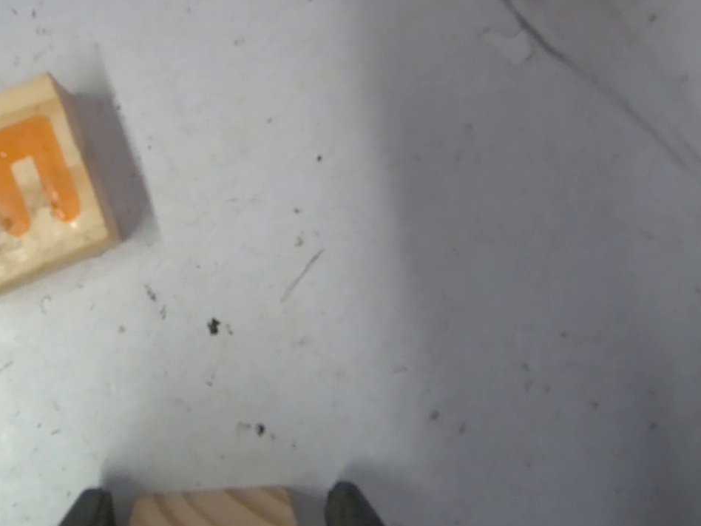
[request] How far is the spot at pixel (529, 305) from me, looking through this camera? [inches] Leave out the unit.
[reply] 4.5
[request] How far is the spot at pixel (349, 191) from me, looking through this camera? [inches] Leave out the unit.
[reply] 4.1
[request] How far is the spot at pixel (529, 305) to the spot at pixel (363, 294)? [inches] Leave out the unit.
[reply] 1.3
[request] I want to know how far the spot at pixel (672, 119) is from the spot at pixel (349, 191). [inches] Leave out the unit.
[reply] 2.7
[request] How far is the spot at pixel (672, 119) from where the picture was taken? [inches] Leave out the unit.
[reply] 4.8
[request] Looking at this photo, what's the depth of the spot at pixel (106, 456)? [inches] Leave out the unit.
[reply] 3.6
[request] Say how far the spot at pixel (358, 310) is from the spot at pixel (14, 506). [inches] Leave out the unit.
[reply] 3.0
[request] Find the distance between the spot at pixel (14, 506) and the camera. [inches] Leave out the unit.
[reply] 3.4
